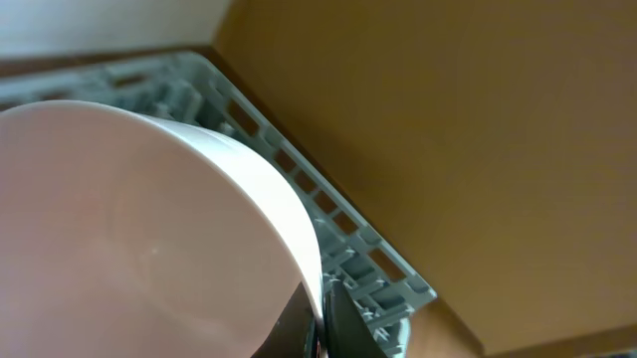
what is distance of the point at [210, 56] to the camera
No need to be exact. Answer: around 66 cm
how far is it the point at [441, 202] to the point at [57, 333]
No need to be exact. Answer: around 54 cm
Let me check the distance from the point at [56, 313] to the point at [210, 56]. No need to be exact. Answer: around 63 cm
